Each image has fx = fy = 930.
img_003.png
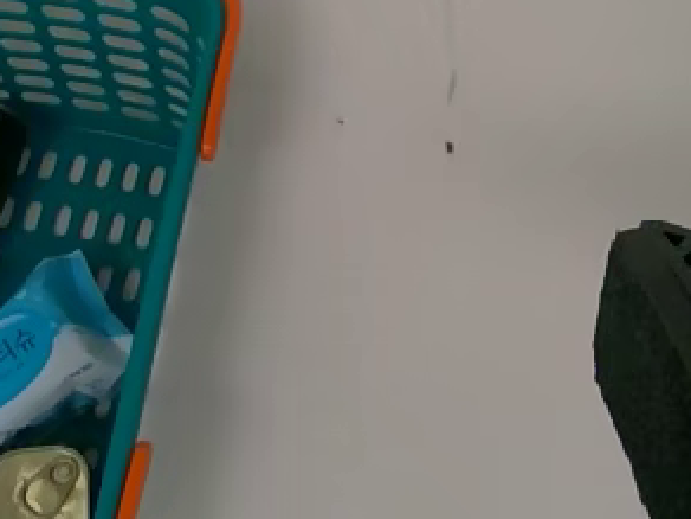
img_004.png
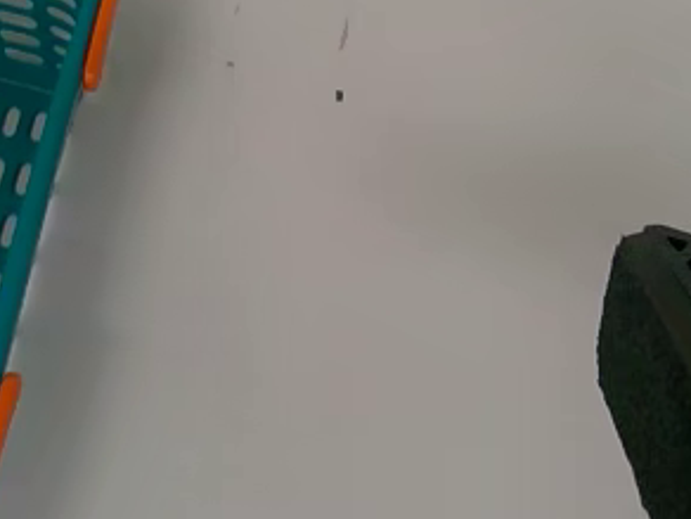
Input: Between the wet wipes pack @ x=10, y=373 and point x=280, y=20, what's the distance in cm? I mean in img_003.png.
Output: I get 24.4 centimetres.
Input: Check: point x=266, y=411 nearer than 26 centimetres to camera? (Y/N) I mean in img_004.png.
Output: N
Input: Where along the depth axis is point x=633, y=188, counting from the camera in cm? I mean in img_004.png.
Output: Looks like 48.4 centimetres.
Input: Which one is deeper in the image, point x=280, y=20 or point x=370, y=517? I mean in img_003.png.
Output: Looks like point x=280, y=20.
